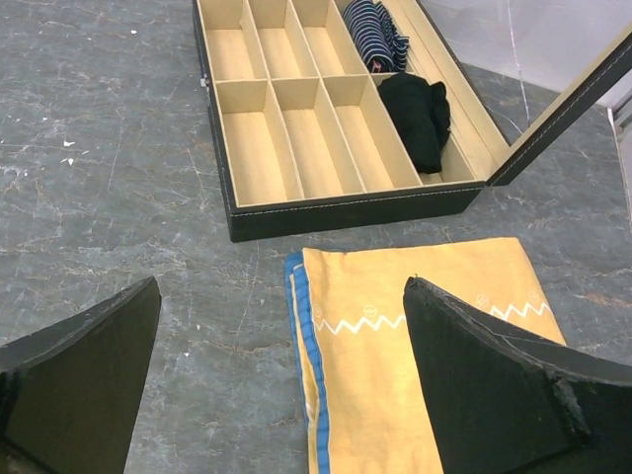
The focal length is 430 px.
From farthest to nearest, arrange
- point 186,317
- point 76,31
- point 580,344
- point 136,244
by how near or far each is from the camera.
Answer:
1. point 76,31
2. point 580,344
3. point 136,244
4. point 186,317

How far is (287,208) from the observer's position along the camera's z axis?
36.9 centimetres

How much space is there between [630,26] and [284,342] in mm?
336

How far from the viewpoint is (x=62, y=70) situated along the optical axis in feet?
1.560

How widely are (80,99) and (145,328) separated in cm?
43.1

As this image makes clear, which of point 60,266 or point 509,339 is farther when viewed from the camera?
point 60,266

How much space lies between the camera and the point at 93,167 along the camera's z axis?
41.3cm

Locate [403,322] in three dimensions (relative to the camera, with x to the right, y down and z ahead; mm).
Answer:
(72, 72, 362)

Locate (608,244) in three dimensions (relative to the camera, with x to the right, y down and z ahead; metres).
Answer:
(0.313, 0.008, 0.478)

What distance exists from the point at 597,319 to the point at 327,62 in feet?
1.356

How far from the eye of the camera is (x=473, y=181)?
1.389 ft

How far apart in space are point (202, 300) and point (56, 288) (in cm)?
12.2

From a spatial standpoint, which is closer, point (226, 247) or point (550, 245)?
point (226, 247)

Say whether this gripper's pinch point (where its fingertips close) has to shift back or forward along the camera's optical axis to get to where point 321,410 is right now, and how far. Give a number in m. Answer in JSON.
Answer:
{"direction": "forward", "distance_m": 0.161}

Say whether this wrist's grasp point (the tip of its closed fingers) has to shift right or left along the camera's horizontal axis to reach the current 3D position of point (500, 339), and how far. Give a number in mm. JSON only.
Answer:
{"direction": "right", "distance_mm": 51}

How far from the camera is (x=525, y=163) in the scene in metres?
0.408

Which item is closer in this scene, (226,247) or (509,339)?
(509,339)

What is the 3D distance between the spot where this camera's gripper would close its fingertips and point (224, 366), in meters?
0.213

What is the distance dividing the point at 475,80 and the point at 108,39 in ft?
1.589

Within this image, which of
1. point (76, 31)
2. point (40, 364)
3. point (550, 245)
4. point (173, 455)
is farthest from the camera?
point (76, 31)

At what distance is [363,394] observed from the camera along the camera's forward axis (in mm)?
325

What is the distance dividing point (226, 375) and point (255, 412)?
0.036m

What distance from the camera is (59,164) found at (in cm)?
40.8

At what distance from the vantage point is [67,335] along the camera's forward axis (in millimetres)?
89

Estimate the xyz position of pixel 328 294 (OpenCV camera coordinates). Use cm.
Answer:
(1.0, 4.9, 36.1)

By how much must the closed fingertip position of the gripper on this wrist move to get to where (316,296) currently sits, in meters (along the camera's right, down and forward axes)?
(0.012, 0.032, 0.204)

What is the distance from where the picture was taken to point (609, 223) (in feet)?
1.618
